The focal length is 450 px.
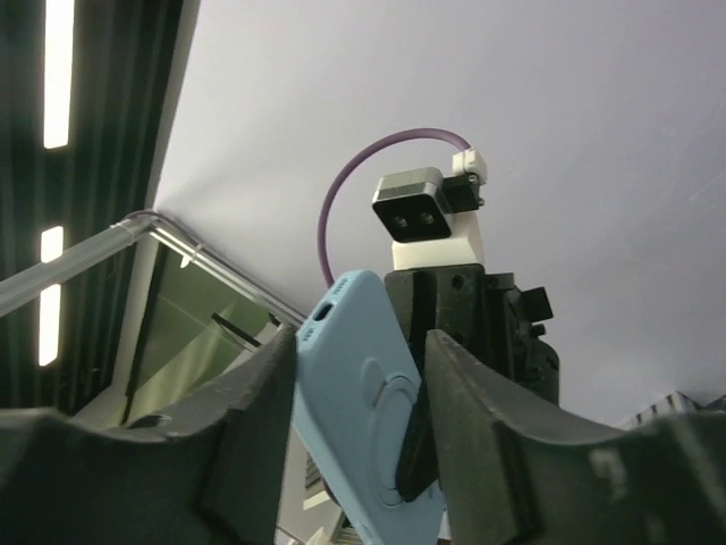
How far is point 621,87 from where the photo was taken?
20.12 inches

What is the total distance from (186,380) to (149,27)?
289.8 centimetres

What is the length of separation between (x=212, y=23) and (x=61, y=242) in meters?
2.370

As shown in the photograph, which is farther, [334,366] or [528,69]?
[528,69]

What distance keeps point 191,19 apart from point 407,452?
2.609 m

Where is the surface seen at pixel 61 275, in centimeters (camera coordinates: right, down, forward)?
(-48.6, -0.3, 69.9)

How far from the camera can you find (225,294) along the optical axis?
3.248m

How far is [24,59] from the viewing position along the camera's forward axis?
168.4 centimetres

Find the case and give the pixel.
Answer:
[357,443]

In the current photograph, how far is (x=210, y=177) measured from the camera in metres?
0.797

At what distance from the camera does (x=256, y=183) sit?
0.767 meters

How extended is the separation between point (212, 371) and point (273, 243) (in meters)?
3.287

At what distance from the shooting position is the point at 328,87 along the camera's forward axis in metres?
0.638

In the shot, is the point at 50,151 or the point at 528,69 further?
the point at 50,151

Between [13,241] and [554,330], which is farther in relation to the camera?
[13,241]

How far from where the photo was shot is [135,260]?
10.693 feet

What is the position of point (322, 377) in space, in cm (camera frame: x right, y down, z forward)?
(-1.6, 3.6, 16.0)

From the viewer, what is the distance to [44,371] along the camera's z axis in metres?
3.146
